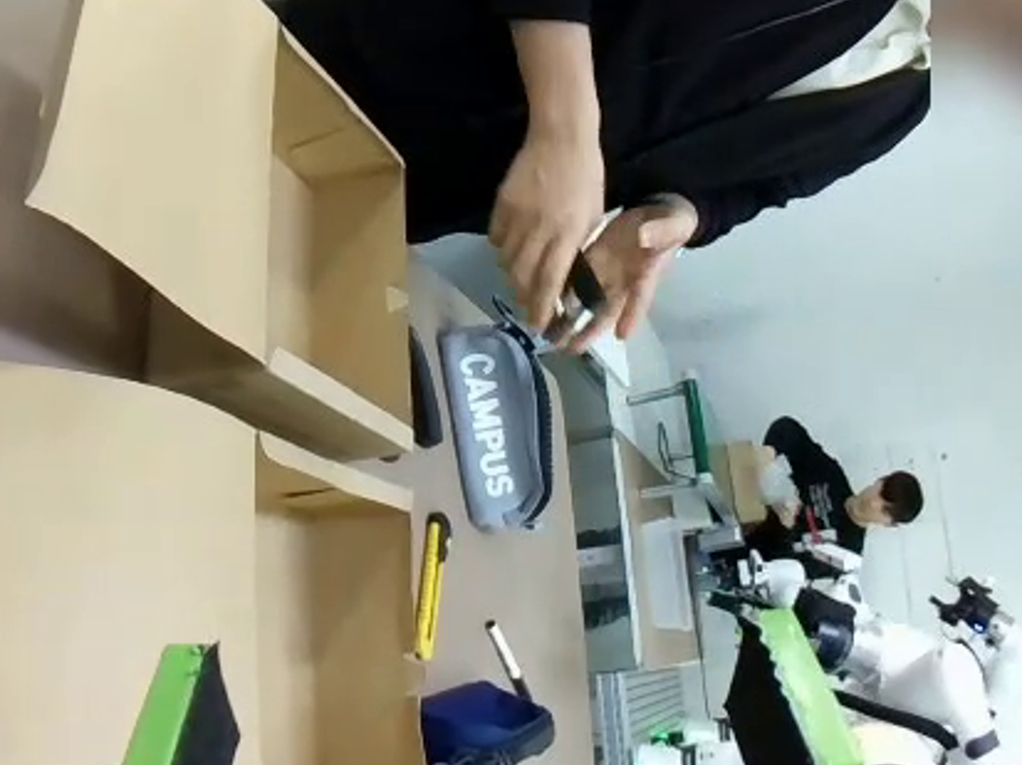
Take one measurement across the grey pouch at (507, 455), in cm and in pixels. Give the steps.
Actual size ≈ 21.6 cm
Endpoints: (486, 326), (520, 526)
Apparent size = √((520 - 486)² + (526 - 326)²) = 203 px
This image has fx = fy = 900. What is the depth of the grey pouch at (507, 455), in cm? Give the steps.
Distance = focal length · actual size / apparent size = 900 · 21.6 / 203 = 95.8 cm
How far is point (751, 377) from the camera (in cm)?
344.1
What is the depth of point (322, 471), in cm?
49.7
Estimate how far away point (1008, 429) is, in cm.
287.7
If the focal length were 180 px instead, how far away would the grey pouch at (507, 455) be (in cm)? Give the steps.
Distance = focal length · actual size / apparent size = 180 · 21.6 / 203 = 19.2 cm
